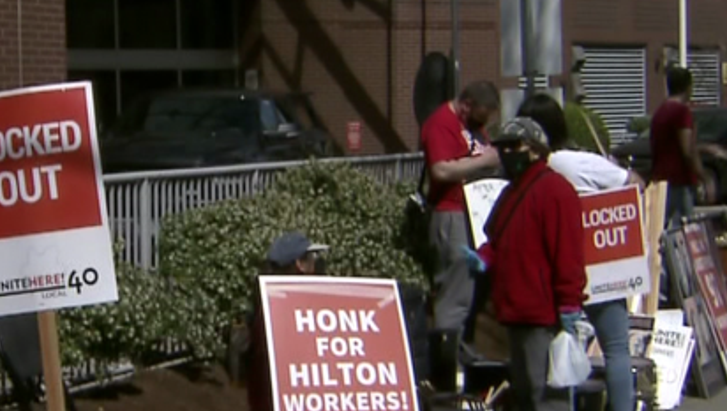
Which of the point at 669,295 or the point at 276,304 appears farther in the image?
the point at 669,295

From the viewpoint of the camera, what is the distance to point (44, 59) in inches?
548

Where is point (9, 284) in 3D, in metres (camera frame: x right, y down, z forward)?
(-1.11, 0.25, 5.80)

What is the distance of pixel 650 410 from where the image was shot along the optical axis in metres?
11.3

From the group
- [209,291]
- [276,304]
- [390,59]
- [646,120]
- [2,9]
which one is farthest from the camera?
[646,120]

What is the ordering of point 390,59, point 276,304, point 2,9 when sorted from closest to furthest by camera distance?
point 276,304
point 2,9
point 390,59

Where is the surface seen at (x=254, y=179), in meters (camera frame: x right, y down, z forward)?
(-0.76, -0.19, 13.01)

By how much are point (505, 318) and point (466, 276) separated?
2.24m

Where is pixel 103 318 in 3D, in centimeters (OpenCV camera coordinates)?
(-137, 59, 972)

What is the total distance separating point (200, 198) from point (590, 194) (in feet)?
8.48

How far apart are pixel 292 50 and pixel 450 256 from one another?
15.8 metres

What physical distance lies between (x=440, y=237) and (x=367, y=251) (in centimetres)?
48

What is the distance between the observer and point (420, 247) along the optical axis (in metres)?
12.8

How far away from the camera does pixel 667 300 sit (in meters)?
13.0

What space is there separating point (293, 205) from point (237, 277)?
92 cm

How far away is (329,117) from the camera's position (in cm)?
2765

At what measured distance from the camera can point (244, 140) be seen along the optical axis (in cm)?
1785

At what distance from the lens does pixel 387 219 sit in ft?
41.6

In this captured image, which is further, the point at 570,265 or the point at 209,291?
the point at 209,291

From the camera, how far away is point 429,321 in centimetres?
1196

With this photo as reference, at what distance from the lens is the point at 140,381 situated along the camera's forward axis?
1060 centimetres

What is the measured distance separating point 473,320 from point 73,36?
1439 centimetres

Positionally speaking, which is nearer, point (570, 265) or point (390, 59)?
point (570, 265)
